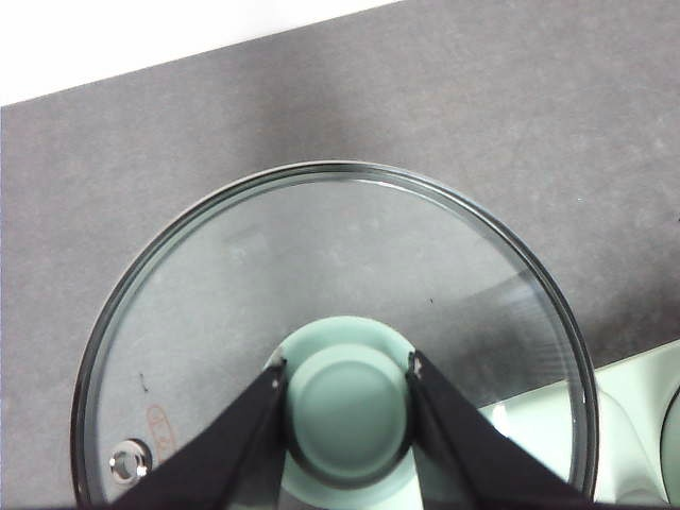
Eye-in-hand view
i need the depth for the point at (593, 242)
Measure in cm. 40.4 cm.
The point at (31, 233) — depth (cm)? 40.7 cm.
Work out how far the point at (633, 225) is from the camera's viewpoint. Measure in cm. 40.8 cm.
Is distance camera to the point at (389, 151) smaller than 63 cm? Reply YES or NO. YES.
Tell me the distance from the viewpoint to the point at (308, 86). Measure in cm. 45.1 cm.
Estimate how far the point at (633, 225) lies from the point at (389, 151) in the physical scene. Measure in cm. 21.6 cm.
